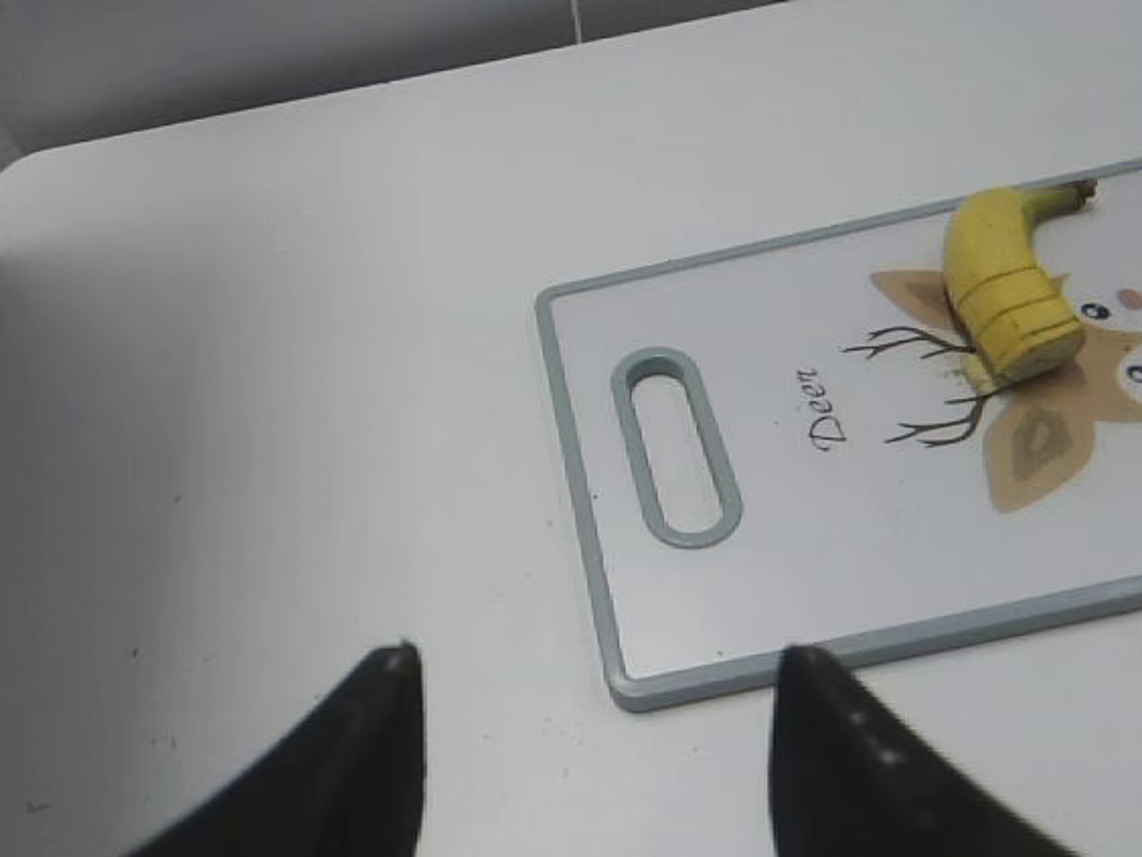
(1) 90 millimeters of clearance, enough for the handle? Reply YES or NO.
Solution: YES
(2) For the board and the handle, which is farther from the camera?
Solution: That's the handle.
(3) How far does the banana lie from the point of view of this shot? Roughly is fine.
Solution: Around 393 millimeters.
